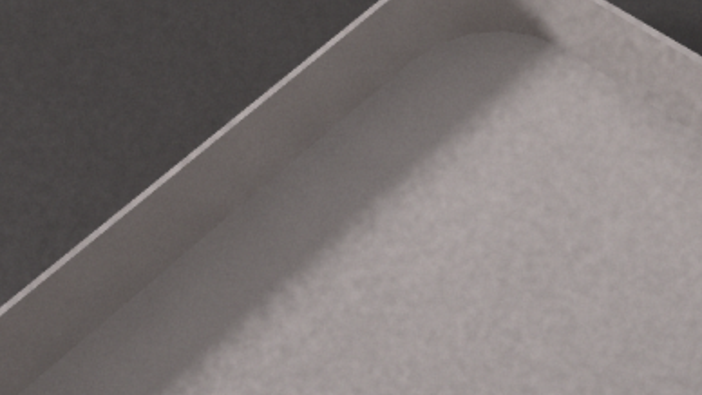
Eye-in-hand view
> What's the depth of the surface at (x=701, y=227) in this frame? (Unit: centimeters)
21.0 cm
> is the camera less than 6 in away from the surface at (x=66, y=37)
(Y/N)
N
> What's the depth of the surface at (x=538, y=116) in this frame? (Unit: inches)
9.4 in
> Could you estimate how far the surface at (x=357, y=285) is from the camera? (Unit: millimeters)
227 mm
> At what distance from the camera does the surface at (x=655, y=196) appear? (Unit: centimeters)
21.8 cm
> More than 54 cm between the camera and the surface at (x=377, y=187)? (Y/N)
N
